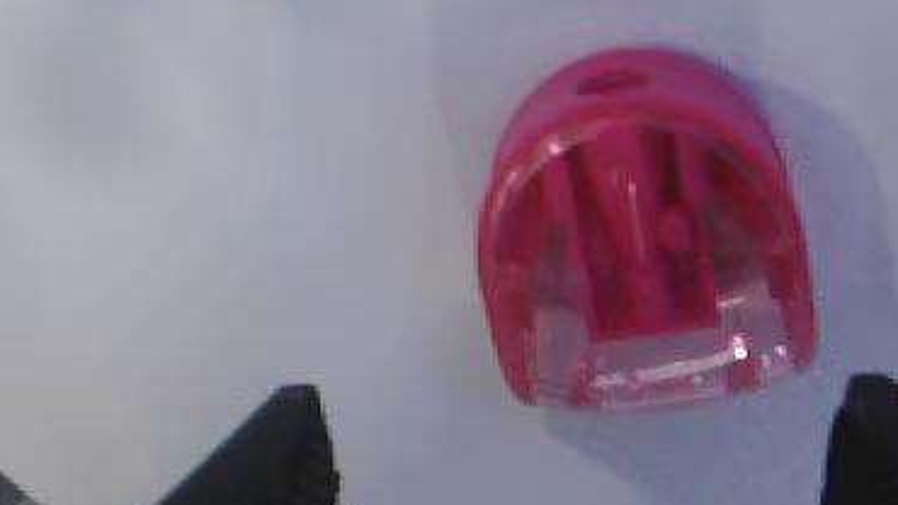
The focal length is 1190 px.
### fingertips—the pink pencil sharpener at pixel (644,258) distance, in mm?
About 20 millimetres

